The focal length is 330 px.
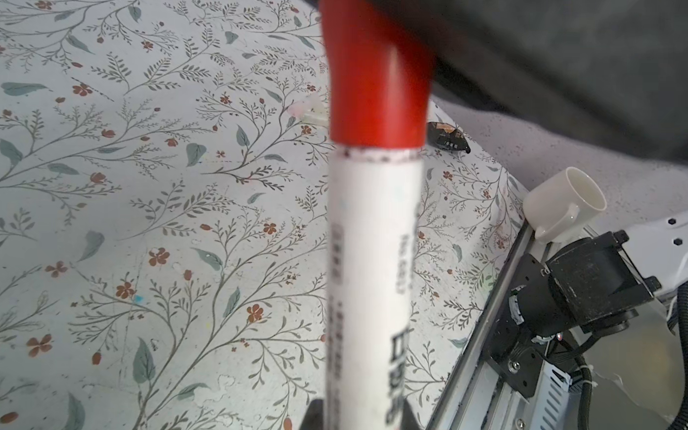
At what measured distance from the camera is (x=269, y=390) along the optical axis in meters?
0.28

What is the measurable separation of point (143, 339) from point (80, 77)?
11.05 inches

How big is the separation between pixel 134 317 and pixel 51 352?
0.169ft

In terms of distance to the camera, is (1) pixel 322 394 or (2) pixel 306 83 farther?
(2) pixel 306 83

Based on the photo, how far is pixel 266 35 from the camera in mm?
546

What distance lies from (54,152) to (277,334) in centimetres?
25.5

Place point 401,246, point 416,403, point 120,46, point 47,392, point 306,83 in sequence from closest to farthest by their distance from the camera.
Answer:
point 401,246 < point 47,392 < point 416,403 < point 120,46 < point 306,83

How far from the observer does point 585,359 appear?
0.42 metres

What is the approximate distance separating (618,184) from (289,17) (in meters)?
0.64

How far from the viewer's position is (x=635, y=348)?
0.47 m

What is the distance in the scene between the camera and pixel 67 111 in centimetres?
34.7

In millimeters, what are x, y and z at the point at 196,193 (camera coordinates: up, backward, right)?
(20, -350, -150)

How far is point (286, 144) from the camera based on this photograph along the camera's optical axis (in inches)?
17.08

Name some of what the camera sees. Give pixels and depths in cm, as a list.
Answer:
- red cap (377, 86): 4.7 cm
- white pen (372, 267): 5.4 cm

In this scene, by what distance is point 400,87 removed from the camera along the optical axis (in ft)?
0.15

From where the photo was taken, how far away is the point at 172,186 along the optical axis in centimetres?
34.5

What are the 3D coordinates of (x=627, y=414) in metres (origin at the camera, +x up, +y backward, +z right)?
(-0.238, -0.398, 0.364)

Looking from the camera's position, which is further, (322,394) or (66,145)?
(66,145)
